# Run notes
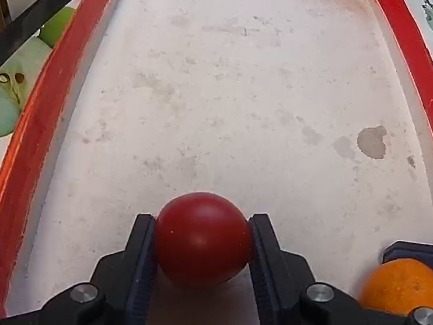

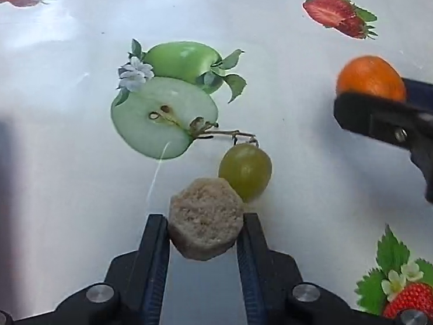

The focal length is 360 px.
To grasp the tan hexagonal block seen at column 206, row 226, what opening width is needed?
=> Roughly 2.6cm.
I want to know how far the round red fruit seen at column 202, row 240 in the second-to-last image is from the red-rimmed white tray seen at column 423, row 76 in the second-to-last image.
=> I'd say 18.8cm.
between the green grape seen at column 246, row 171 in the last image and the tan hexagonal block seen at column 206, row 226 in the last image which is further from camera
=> Looks like the green grape.
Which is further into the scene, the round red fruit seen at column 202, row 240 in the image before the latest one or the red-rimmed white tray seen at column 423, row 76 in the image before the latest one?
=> The more distant is the red-rimmed white tray.
